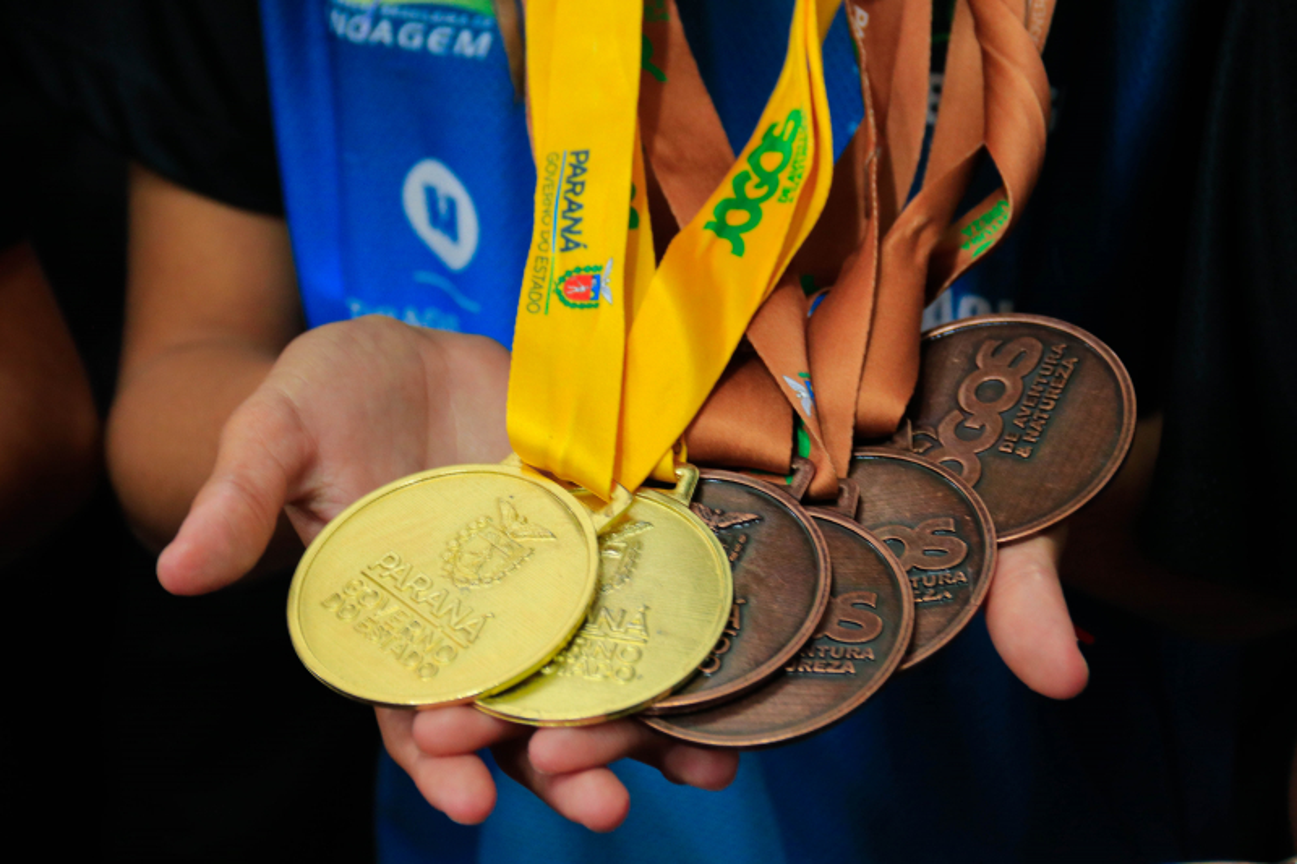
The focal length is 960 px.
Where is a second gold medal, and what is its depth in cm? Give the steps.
Location: (634, 616)
Opposite edges: (556, 723), (696, 470)
Size in the image = √((696 − 556)² + (723 − 470)²) = 289 px
Actual size ≈ 6.4 cm
Depth = focal length × actual size ÷ size in the image = 960 × 6.4 ÷ 289 = 21.3 cm
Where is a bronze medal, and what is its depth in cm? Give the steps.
Location: (826, 657)
Opposite edges: (735, 744), (900, 566)
Size in the image = √((900 − 735)² + (744 − 566)²) = 243 px
Actual size ≈ 5.3 cm
Depth = focal length × actual size ÷ size in the image = 960 × 5.3 ÷ 243 = 20.9 cm
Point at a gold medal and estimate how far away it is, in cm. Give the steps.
Location: (445, 585)
Opposite edges: (292, 637), (594, 530)
Size in the image = √((594 − 292)² + (637 − 530)²) = 320 px
Actual size ≈ 7.2 cm
Depth = focal length × actual size ÷ size in the image = 960 × 7.2 ÷ 320 = 21.6 cm
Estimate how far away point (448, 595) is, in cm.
21.4
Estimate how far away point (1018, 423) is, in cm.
25.8
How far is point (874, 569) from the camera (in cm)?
22.8
